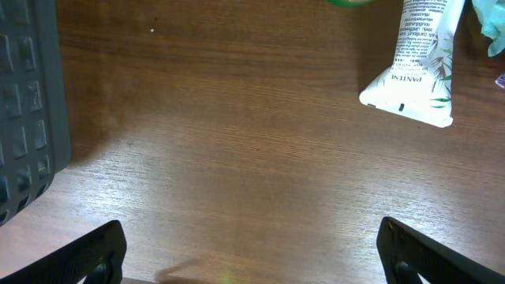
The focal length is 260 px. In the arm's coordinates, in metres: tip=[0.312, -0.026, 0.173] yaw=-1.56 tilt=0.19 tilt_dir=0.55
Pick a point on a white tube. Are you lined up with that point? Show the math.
White tube: at (409, 91)
Going straight down, the gripper lands at: (269, 124)
Offset right in the image ≈ 0.113 m
Offset up in the image ≈ 0.041 m
Image right, in the arm's axes = (cos(yaw), sin(yaw)) = (cos(-1.56), sin(-1.56)) = (0.011, -1.000)
Image up, in the arm's axes = (-sin(yaw), cos(yaw)) = (1.000, 0.011)
Move = offset right × image right + offset up × image up = 0.113 × (0.011, -1.000) + 0.041 × (1.000, 0.011) = (0.042, -0.113) m
Goal = tip + move = (0.312, -0.026) + (0.042, -0.113) = (0.354, -0.139) m
Length of the move = √(0.042² + (-0.113)²) = 0.121 m
Lined up (within 0.02 m)? 0.121 ≥ 0.02, so no
